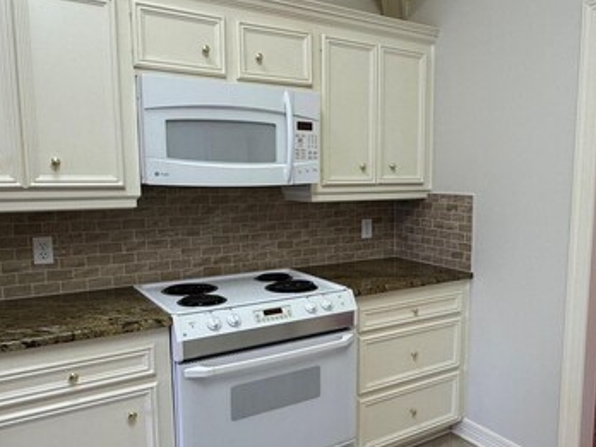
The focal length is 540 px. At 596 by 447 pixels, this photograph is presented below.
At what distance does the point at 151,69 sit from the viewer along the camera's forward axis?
2.25 m

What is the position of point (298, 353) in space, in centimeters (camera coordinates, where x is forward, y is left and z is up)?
(224, -1, -54)

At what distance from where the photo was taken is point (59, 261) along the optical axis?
97.4 inches

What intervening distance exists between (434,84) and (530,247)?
1051 mm

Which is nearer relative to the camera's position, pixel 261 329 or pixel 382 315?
pixel 261 329

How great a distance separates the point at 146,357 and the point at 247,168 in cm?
85

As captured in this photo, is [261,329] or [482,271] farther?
[482,271]

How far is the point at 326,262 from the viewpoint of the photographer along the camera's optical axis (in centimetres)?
311

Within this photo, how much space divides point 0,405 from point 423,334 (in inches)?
70.3

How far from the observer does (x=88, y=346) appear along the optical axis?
6.40 feet

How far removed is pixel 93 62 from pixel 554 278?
2.09 m

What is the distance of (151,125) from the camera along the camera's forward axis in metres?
2.23

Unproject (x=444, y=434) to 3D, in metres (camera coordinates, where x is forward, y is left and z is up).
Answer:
(2.92, -0.83, -1.19)

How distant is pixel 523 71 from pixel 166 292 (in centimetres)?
190

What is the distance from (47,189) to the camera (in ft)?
7.03

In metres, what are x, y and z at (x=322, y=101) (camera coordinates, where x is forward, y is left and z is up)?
(2.59, -0.13, 0.57)

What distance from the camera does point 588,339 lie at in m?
2.20

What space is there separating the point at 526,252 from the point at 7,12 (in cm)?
227

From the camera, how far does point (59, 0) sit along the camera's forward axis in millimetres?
2093

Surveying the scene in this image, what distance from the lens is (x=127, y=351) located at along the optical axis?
2.01m

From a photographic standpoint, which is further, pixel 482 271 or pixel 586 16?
pixel 482 271
